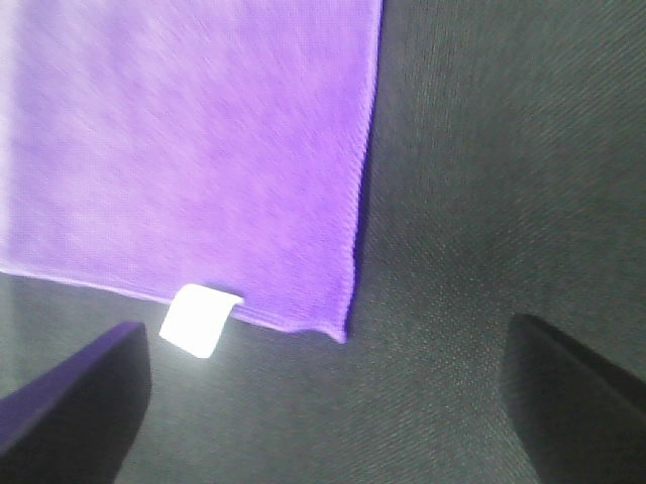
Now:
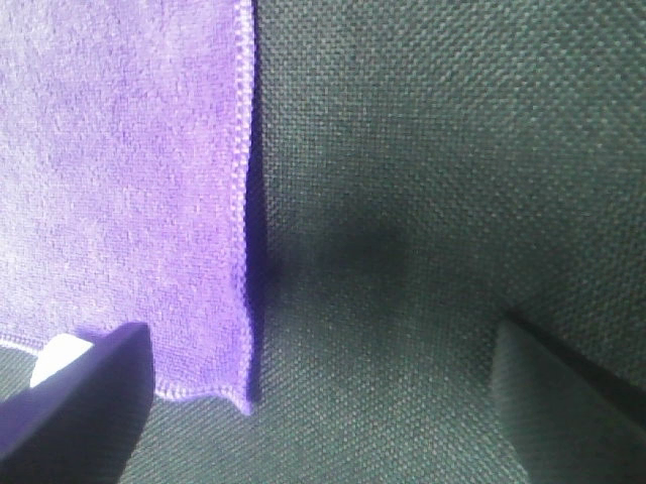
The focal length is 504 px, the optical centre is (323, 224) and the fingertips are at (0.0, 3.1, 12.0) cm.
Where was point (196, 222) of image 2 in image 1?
[319, 199]
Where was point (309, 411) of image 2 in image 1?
[389, 342]
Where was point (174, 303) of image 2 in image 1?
[293, 259]
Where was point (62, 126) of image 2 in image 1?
[220, 130]
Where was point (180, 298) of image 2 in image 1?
[298, 256]
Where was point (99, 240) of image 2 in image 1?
[237, 213]
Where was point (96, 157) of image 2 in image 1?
[245, 153]
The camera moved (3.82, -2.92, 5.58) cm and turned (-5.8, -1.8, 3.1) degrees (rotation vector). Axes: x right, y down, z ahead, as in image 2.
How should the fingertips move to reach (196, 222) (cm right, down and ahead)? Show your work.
In image 1: (319, 199)
Lens distortion: small
Corrected for the turn = (319, 199) rotated by (5.8, 1.8, -3.1) degrees = (332, 147)
Parallax in x = 332 - 196 = 136 px
Pixels from centre = 332 - 323 = 9 px
Depth = (focal length * move right - pixels from centre * move ahead) / parallax = (504 * 3.82 - 9 * 5.58) / 136 = (1925.28 - 50.22) / 136 = 1875.06 / 136 = 13.8 cm
Right of the camera = (x - centre x) * depth / focal length = (196 - 323) * 13.8 / 504 = -3.5 cm
Down from the camera = (y - centre y) * depth / focal length = (222 - 224) * 13.8 / 504 = -0.1 cm
Offset = (right, down, depth) - fingertips = (-3.5, -0.1, 13.8) - (0.0, 3.1, 12.0) = (-3.5, -3.2, 1.8) cm
Between the fingers? no
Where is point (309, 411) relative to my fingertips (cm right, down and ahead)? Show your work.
In image 1: (389, 342)
Lens distortion: small
Corrected for the turn = (389, 342) rotated by (5.8, 1.8, -3.1) degrees = (409, 286)
Parallax in y = 286 - 411 = -125 px
Pixels from centre = 286 - 224 = 62 px
Depth = (focal length * move down - pixels from centre * move ahead) / parallax = (504 * (-2.92) - 62 * 5.58) / (-125) = (-1471.68 - 345.96) / (-125) = -1817.64 / (-125) = 14.5 cm
Right of the camera = (x - centre x) * depth / focal length = (309 - 323) * 14.5 / 504 = -0.4 cm
Down from the camera = (y - centre y) * depth / focal length = (411 - 224) * 14.5 / 504 = 5.4 cm
Offset = (right, down, depth) - fingertips = (-0.4, 5.4, 14.5) - (0.0, 3.1, 12.0) = (-0.4, 2.3, 2.5) cm
Between the fingers? no
